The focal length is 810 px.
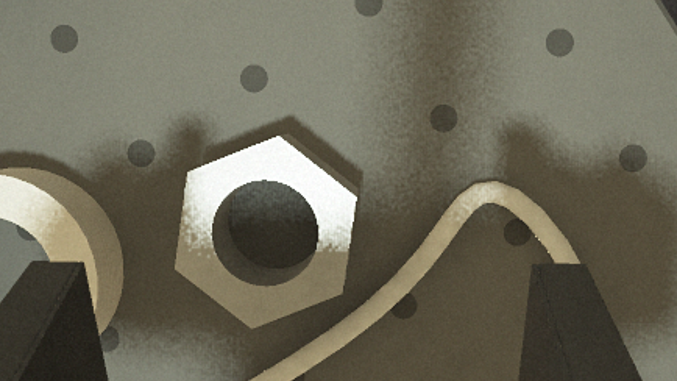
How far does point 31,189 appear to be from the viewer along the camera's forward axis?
7.34 inches

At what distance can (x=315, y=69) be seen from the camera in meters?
0.200

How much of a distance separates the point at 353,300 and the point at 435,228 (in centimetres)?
2.8

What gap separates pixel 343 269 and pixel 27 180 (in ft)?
0.248

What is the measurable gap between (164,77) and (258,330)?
68 mm

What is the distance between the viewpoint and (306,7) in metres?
0.198

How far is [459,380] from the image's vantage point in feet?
0.674

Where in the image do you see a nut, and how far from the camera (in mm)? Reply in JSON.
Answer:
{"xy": [236, 272], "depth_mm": 188}

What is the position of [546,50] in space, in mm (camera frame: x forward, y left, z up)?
(196, -51, 34)

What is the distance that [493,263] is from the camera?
7.96 inches

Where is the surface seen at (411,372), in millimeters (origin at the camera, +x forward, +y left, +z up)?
(206, -18, -46)

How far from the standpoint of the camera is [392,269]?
0.668 ft

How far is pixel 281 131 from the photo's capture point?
0.201m

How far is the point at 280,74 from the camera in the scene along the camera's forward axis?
20.0 cm
